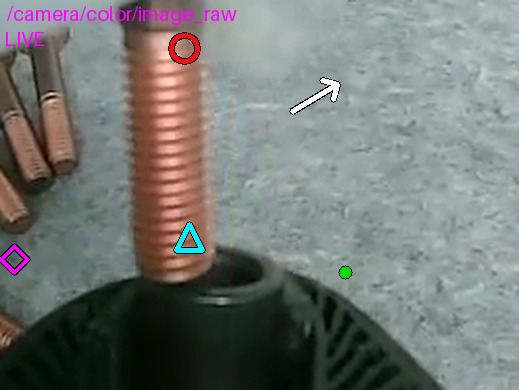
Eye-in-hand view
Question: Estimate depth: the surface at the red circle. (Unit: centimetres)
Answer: 10.5 cm

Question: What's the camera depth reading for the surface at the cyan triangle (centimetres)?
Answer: 10.8 cm

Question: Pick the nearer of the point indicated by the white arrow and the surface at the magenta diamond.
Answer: the surface at the magenta diamond

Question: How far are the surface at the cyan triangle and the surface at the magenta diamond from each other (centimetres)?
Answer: 16.7 cm

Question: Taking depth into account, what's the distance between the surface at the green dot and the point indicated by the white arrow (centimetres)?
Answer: 8.5 cm

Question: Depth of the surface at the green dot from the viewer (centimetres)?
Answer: 25.4 cm

